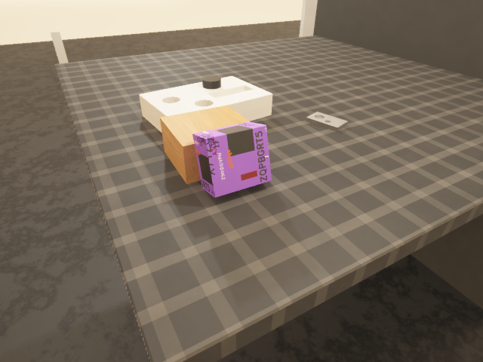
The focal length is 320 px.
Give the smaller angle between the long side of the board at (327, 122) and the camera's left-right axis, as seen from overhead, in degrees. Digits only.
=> 43
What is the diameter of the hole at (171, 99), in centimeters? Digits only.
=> 3
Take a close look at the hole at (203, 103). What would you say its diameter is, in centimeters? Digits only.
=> 3
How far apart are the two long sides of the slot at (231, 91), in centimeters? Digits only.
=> 3
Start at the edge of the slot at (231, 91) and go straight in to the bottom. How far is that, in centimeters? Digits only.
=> 1
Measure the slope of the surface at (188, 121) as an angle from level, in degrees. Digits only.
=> 0
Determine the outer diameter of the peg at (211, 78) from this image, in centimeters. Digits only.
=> 4
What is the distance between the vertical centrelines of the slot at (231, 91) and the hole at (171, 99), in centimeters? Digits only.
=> 11
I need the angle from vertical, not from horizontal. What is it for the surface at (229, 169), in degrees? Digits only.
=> 16
